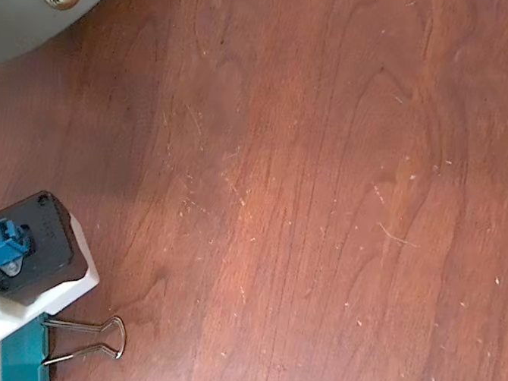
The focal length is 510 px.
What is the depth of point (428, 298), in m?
0.240
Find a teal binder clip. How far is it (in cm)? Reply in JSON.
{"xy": [29, 359], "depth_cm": 30.4}
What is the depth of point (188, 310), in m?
0.283
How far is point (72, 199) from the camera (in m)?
0.323
